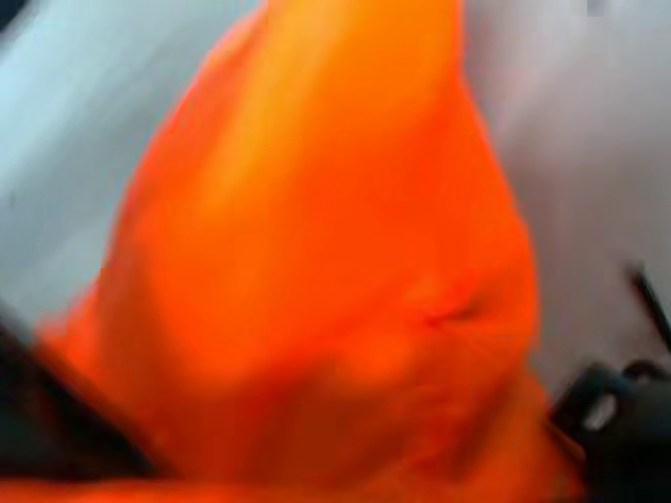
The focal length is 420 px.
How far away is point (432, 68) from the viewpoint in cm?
9.1

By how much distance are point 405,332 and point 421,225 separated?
2.4 cm

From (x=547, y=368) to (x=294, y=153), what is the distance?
0.263 feet

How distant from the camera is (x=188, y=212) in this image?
3.73 inches

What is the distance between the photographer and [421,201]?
8.9 cm

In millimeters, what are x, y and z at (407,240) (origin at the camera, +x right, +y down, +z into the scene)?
(16, -3, 86)

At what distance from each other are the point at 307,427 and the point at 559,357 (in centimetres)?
7.1

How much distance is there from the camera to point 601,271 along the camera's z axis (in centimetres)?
10.8

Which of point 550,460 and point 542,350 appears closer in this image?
point 550,460

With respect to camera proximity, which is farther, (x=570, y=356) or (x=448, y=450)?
(x=570, y=356)

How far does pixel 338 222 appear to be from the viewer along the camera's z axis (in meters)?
0.084

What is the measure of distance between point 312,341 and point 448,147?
53mm

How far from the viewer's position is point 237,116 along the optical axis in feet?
0.317

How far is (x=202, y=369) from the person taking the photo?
83mm

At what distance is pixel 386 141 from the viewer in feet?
0.289

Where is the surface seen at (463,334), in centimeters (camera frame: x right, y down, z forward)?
(2.7, 1.7, 8.3)

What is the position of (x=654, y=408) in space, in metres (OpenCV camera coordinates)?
(0.047, 0.023, 0.060)

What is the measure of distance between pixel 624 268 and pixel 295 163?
8.9 centimetres

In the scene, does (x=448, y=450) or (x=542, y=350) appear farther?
(x=542, y=350)

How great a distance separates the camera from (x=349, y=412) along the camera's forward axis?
2.89 inches

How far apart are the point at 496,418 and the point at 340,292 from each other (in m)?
0.036
